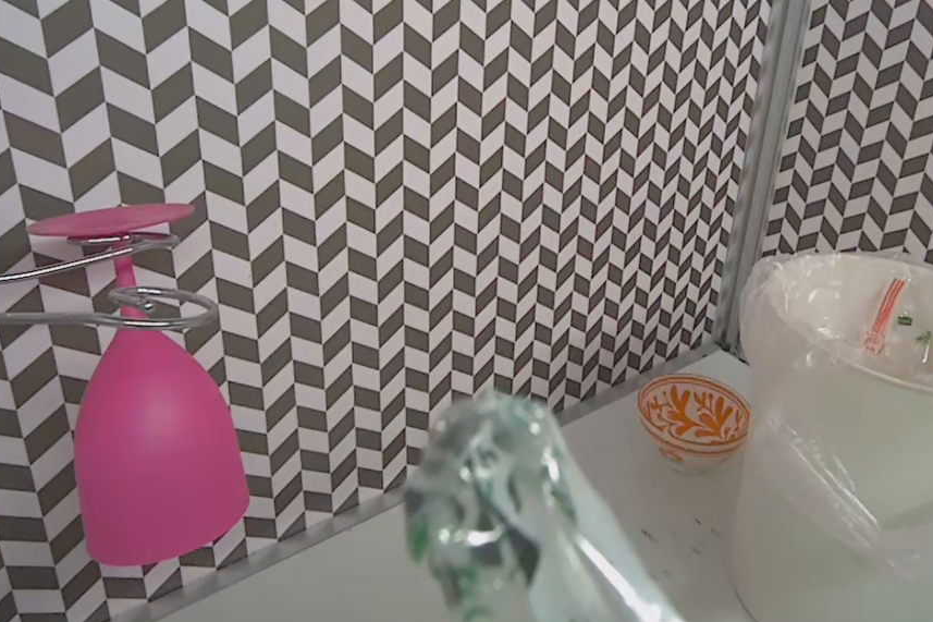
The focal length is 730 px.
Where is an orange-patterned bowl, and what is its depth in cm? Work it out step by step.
Location: (697, 416)
Edges: (670, 375), (723, 460)
Size in the image = √((723 − 670)² + (460 − 375)²) = 100 px
Real size ≈ 9.7 cm
Distance = focal length × real size / size in the image = 730 × 9.7 / 100 = 70.8 cm
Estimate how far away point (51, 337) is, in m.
0.45
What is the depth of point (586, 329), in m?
0.76
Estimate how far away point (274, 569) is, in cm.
57.7
